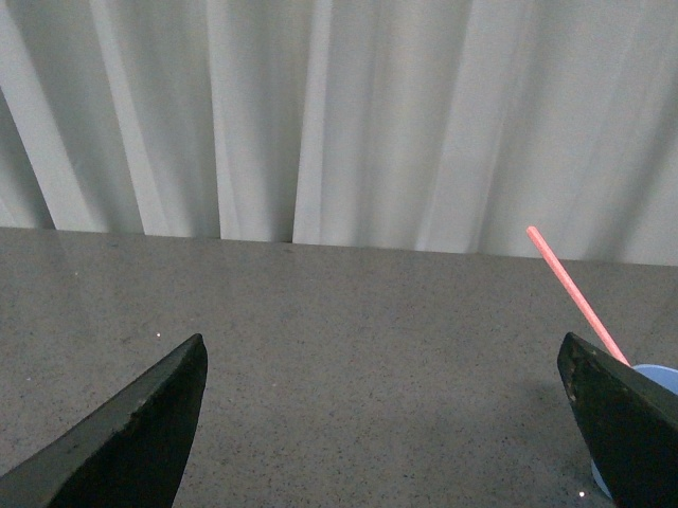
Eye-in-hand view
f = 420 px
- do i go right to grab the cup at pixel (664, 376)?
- Yes
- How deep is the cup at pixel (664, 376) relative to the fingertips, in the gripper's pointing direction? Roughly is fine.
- 7 inches
